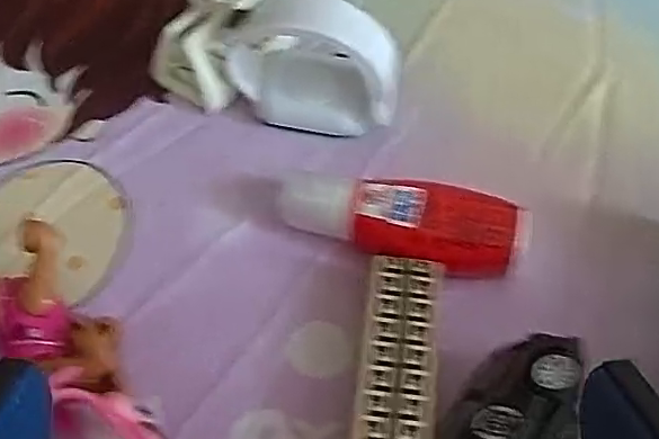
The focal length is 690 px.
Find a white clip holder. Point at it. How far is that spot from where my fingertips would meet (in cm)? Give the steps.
Where the fingertips would meet: at (309, 357), depth ≈ 13.1 cm
White clip holder: at (317, 75), depth ≈ 24.6 cm
Ahead = object depth − fingertip depth = 24.6 − 13.1 = 11.5 cm
Right of the fingertips ≈ 0.2 cm
Down from the fingertips ≈ -7.1 cm
Total distance = √(ahead² + right² + down²) = √(11.5² + 0.2² + (-7.1)²) = 13.5 cm
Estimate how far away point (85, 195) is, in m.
0.23
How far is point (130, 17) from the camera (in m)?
0.28
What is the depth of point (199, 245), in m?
0.22
